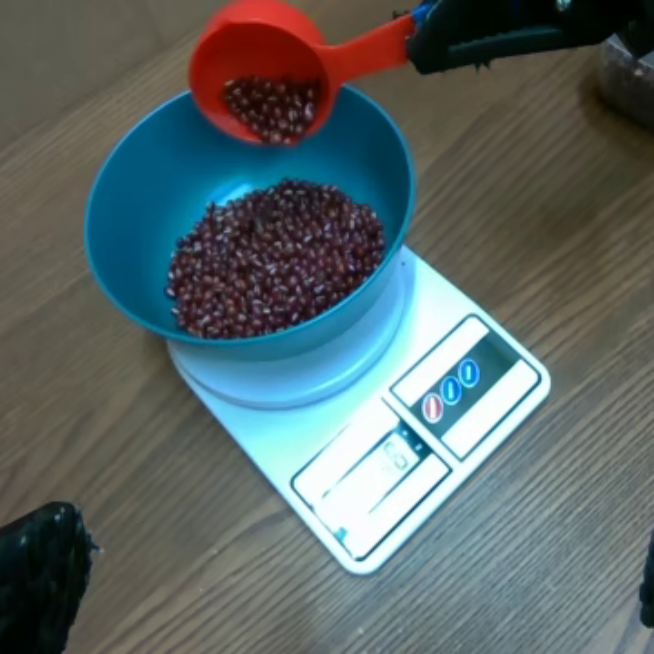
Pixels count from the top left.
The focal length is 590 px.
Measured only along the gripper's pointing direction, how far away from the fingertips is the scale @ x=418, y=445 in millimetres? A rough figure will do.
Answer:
It's 185 millimetres.
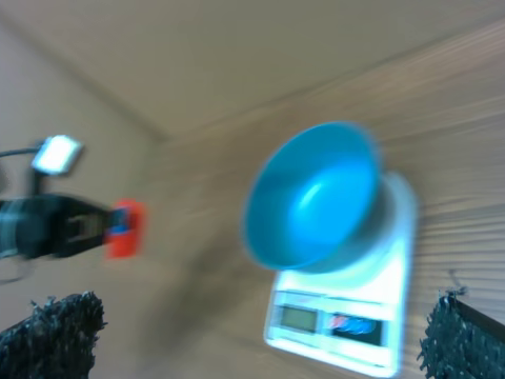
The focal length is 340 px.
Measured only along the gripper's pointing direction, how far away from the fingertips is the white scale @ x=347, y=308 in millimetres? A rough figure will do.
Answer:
It's 190 millimetres.
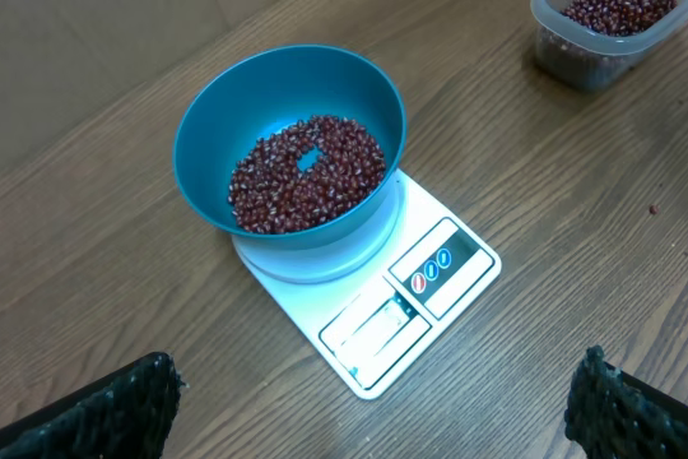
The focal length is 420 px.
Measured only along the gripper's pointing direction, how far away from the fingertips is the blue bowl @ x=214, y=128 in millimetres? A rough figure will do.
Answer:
It's 261 millimetres.
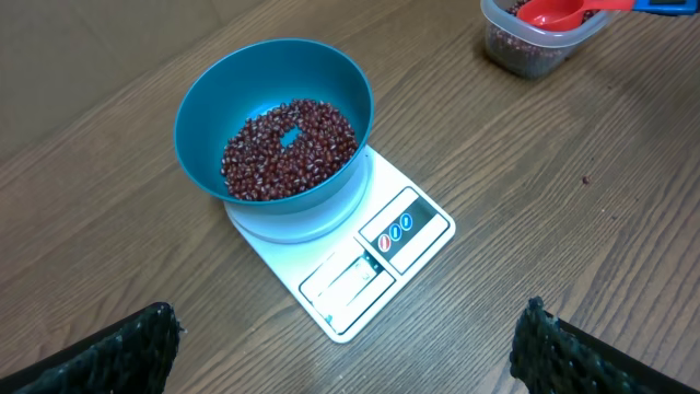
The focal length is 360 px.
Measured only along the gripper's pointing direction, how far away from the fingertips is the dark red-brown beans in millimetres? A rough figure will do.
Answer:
It's 258 millimetres.
